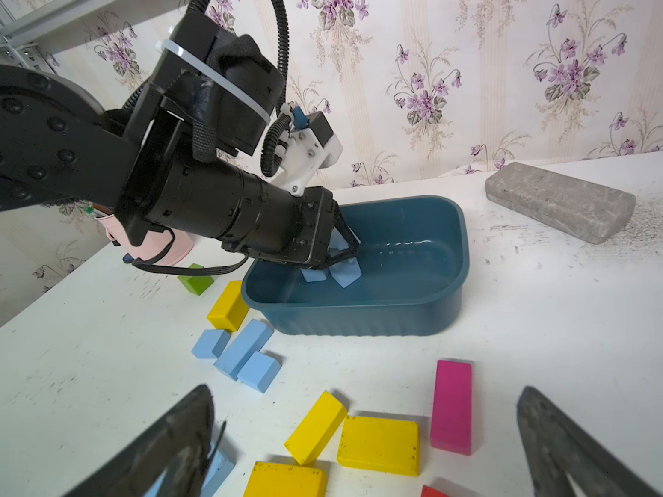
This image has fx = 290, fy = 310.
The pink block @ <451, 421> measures 2.9 cm across.
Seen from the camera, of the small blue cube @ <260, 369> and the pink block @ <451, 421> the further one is the small blue cube.
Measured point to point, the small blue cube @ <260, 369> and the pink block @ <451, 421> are 19.0 cm apart.
